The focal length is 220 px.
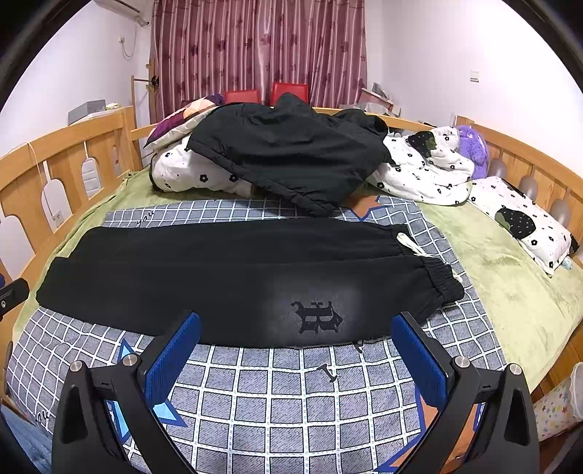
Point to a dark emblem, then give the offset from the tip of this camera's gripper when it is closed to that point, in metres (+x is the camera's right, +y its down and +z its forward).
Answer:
[317, 316], offset (0.030, 0.061, 0.182)

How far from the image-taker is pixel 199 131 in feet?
1.80

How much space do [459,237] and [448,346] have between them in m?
0.40

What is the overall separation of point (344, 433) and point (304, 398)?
6.8 centimetres

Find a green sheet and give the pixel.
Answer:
(510, 292)

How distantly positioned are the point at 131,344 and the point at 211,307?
0.15 metres

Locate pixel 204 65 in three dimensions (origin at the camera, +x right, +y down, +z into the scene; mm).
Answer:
(-935, -1862, 1584)

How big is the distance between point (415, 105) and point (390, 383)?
2113 millimetres

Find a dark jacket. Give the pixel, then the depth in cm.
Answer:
(292, 153), 52.9 cm

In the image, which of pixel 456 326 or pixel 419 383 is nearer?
pixel 419 383

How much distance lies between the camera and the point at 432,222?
584mm

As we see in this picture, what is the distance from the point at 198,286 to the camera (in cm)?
34.1

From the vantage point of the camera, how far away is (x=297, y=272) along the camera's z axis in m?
0.37

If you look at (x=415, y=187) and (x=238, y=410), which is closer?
(x=238, y=410)

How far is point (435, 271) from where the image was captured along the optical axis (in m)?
0.35

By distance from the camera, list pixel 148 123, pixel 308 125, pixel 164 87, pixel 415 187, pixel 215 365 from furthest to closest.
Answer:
pixel 148 123 → pixel 164 87 → pixel 415 187 → pixel 308 125 → pixel 215 365

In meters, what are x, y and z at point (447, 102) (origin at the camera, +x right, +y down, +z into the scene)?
(1.103, -1.064, 1.096)

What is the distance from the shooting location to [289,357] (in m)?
0.28

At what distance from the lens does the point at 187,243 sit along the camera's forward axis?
1.532 feet

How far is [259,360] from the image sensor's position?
10.59 inches
